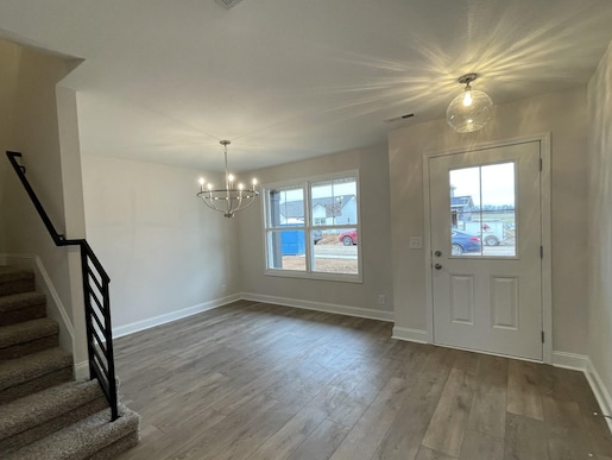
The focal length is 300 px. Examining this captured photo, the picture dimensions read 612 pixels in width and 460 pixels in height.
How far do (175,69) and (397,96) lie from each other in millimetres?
1786

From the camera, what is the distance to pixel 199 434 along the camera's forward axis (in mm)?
1924

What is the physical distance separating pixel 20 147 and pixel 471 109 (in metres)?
3.68

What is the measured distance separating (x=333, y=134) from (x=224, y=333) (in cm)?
287

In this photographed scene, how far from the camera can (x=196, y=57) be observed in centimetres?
183

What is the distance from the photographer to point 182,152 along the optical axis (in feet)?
12.7

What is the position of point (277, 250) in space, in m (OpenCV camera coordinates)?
(-0.56, 0.38, 5.41)

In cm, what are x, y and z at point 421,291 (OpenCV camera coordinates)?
(127, 71, 349)

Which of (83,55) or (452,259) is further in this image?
(452,259)

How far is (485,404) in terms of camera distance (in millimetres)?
2326

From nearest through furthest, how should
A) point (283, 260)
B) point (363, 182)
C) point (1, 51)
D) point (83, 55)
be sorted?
point (83, 55)
point (1, 51)
point (363, 182)
point (283, 260)

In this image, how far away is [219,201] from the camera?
204 inches

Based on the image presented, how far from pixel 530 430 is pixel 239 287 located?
4.57 m

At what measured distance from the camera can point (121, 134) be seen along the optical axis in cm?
303

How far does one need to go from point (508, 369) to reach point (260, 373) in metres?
2.25

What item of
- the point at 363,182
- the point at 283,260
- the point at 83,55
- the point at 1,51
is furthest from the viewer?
the point at 283,260

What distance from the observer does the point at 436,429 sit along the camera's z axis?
204 cm

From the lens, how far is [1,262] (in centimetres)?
269

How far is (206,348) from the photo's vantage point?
332 centimetres

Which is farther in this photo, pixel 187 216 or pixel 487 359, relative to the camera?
pixel 187 216

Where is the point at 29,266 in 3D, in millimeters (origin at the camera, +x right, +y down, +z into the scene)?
(-2415, 322, 2357)

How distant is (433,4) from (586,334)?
298cm

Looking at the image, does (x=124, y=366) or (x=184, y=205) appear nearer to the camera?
(x=124, y=366)
